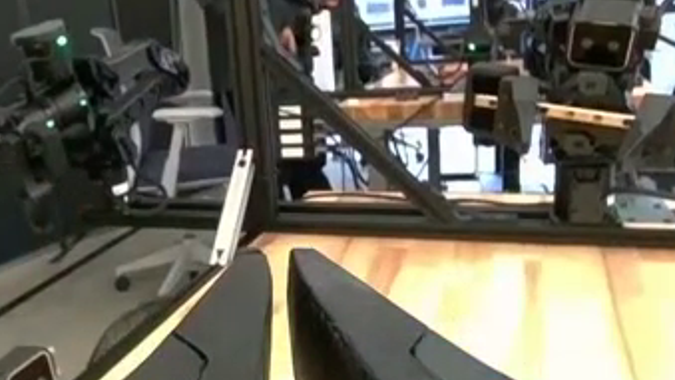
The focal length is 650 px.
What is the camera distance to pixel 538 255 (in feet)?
2.320

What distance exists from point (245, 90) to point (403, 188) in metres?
0.215

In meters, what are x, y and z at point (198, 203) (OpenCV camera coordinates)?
(-0.193, 0.019, 0.878)

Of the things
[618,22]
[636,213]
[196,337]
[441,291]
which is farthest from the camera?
[636,213]

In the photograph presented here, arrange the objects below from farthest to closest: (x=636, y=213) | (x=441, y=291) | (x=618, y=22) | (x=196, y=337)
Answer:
(x=636, y=213) > (x=441, y=291) > (x=618, y=22) > (x=196, y=337)

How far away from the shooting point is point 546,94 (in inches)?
22.23

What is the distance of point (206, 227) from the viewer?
812mm

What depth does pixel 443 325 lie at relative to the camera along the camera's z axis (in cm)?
56.0

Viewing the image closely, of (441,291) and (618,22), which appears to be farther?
(441,291)

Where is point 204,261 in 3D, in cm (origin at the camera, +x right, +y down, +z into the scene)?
(-15.4, 8.2, 73.4)

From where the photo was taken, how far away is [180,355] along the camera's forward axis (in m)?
0.068

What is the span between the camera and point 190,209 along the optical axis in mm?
871

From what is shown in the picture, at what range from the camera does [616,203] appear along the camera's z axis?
0.743m

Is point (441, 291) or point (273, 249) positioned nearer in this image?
point (441, 291)

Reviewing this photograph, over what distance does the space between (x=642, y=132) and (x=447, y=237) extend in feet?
0.902

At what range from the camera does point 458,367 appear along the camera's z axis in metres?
0.069

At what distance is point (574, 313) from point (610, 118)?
0.161 metres

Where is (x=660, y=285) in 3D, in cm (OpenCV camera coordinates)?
(27.7, 8.3, 62.1)

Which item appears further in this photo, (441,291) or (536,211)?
(536,211)

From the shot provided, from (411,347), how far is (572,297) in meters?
0.569

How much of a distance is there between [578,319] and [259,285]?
0.525m

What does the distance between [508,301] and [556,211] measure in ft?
0.595

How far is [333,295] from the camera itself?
0.288 ft
